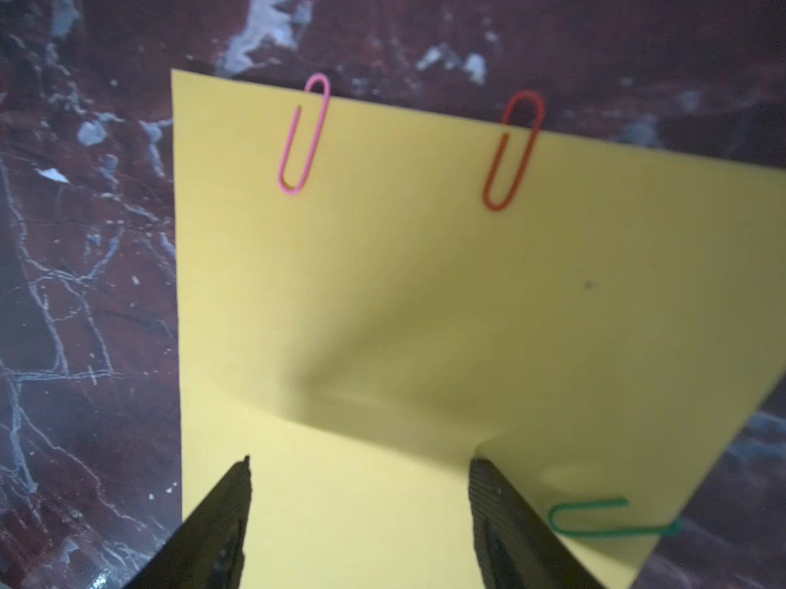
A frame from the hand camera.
If the red paperclip located at x=513, y=153 is nudged a bit to the right in the camera view, does the horizontal gap between it and the pink paperclip located at x=303, y=135 shrink?
Answer:
no
Mirror the photo across its vertical centre line. From the green paperclip located at x=594, y=518, which way is the pink paperclip located at x=303, y=135 now, right or left?
Answer:
right
If the picture stays fixed, which way must the frame move to put the green paperclip located at x=594, y=518 in the centre, left or right?
Answer:
right
